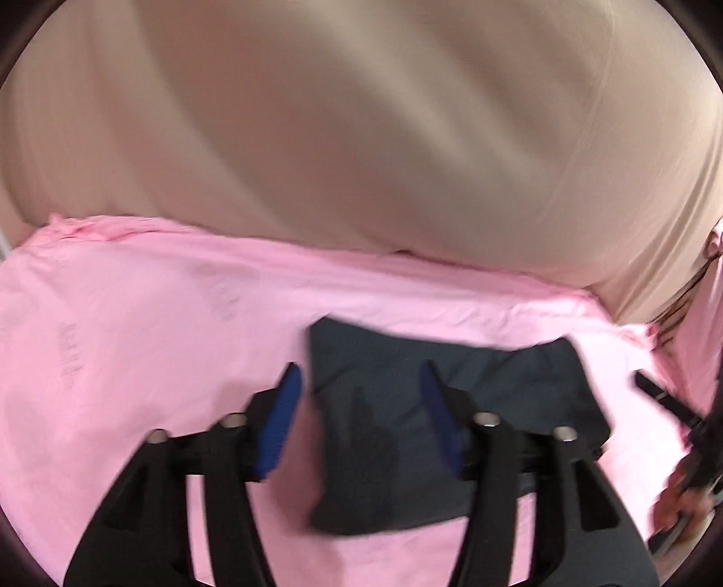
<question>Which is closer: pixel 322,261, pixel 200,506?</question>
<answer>pixel 200,506</answer>
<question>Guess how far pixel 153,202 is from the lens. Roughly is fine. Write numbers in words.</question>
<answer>thirty-one centimetres</answer>
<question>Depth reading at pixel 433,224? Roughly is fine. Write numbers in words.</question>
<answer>thirty-one centimetres</answer>
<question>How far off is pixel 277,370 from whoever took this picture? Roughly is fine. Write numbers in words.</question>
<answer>twenty-six centimetres</answer>
